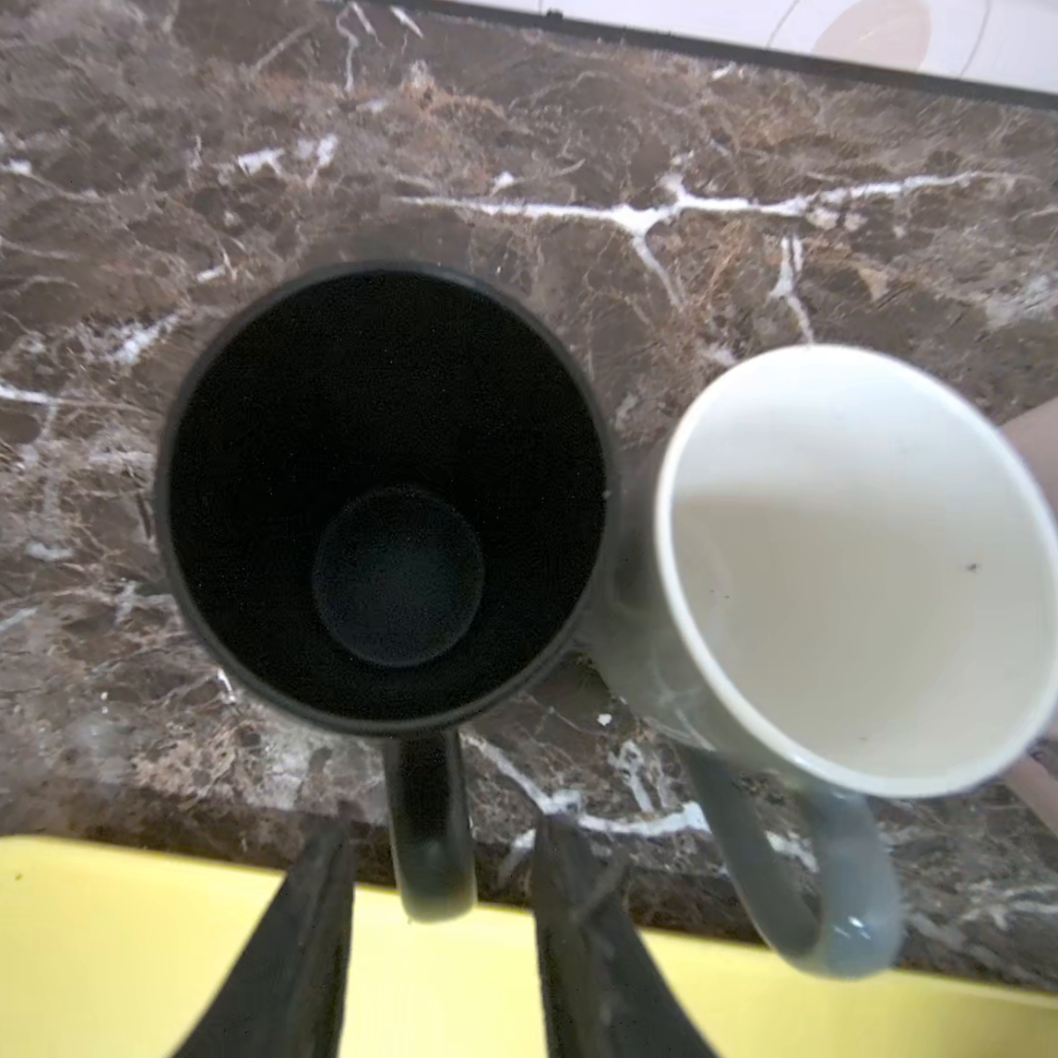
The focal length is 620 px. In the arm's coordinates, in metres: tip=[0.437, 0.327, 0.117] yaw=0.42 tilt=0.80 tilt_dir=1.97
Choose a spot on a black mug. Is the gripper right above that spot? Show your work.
Black mug: at (382, 489)
Spot straight below the gripper: (434, 831)
Gap right in the picture ≈ -0.016 m
Gap up in the picture ≈ 0.088 m
Picture right, in the arm's axes = (cos(yaw), sin(yaw)) = (cos(0.42), sin(0.42)) = (0.913, 0.408)
Picture up, in the arm's axes = (-sin(yaw), cos(yaw)) = (-0.408, 0.913)
Move = gap right × picture right + gap up × picture up = -0.016 × (0.913, 0.408) + 0.088 × (-0.408, 0.913) = (-0.051, 0.074) m
New position = tip + move = (0.437, 0.327) + (-0.051, 0.074) = (0.386, 0.401) m
Distance to move = √((-0.051)² + 0.074²) = 0.090 m
Lined up (within 0.02 m)? 0.090 ≥ 0.02, so no
